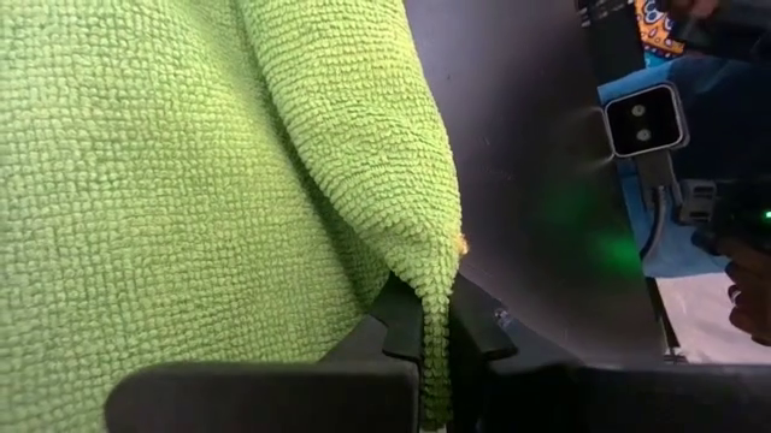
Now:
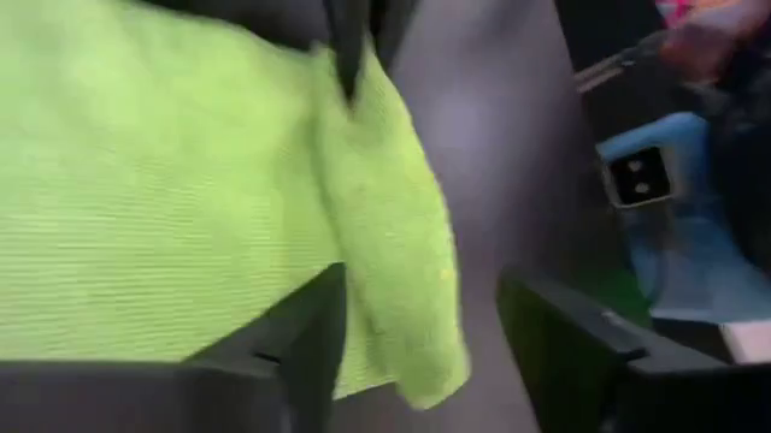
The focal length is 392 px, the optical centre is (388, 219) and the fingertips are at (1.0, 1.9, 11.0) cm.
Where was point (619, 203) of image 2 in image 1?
[617, 153]
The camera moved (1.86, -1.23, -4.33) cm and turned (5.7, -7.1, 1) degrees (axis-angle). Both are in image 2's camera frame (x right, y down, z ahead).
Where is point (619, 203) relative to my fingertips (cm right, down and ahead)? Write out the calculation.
In image 1: (617, 153)
Lens distortion: small
Corrected for the turn = (617, 153) rotated by (-5.7, 7.1, -1) degrees = (683, 184)
Parallax in x = 683 − 619 = 64 px
Pixels from centre = 683 − 388 = 295 px
Depth = (focal length × move right − pixels from centre × move ahead) / parallax = (392 × 1.86 − 295 × (-4.33)) / 64 = (729.12 − (-1277.35)) / 64 = 2006.47 / 64 = 31.4 cm
Right of the camera ≈ 18.7 cm
Down from the camera ≈ -1.3 cm
Offset = (right, down, depth) − fingertips = (18.7, -1.3, 31.4) − (1.0, 1.9, 11.0) = (17.7, -3.2, 20.4) cm
Between the fingers? no
